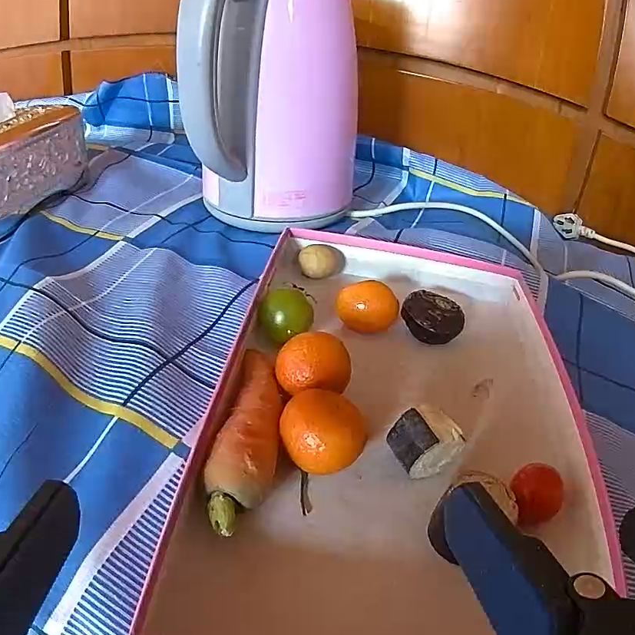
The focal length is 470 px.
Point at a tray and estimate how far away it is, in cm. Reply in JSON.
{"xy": [335, 602], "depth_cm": 16.5}
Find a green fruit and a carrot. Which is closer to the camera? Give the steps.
Green fruit: pixel (284, 315), depth ≈ 26.7 cm
Carrot: pixel (241, 464), depth ≈ 17.8 cm
Depths: 17.8 < 26.7
Closer to the camera: carrot
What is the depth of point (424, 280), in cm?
34.3
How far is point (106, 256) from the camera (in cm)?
37.1
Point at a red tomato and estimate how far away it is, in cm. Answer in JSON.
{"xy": [535, 484], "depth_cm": 18.4}
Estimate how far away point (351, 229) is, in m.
0.388
